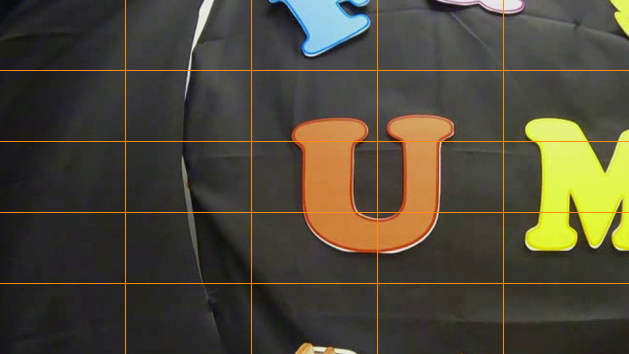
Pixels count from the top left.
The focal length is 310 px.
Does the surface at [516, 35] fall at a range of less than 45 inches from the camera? yes
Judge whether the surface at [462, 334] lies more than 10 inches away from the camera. yes
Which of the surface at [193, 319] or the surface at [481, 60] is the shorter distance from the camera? surface at [481, 60]
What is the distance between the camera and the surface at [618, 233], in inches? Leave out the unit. 14.3
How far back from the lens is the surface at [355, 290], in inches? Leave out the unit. 22.0
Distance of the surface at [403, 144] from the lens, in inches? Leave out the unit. 22.2
